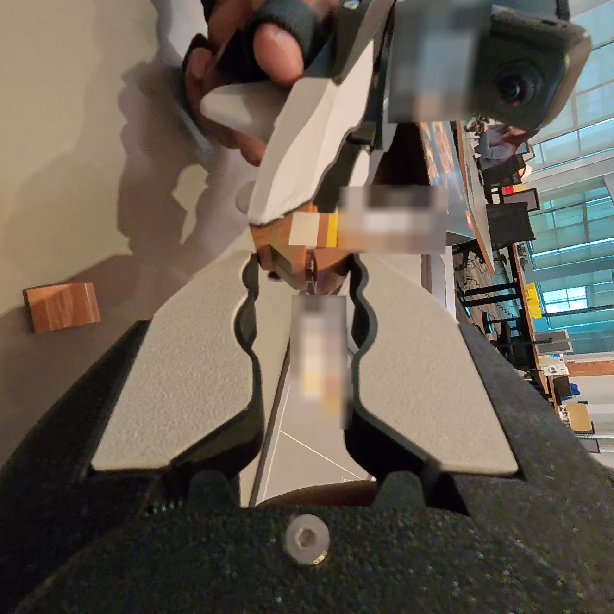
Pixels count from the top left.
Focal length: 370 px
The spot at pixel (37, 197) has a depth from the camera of six inches.
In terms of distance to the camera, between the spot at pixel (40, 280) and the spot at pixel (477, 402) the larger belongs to the spot at pixel (40, 280).
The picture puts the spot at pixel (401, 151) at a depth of seventeen inches.
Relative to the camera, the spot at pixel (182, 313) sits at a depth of four inches.
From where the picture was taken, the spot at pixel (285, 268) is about five inches away.
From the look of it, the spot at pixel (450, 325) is four inches from the camera.
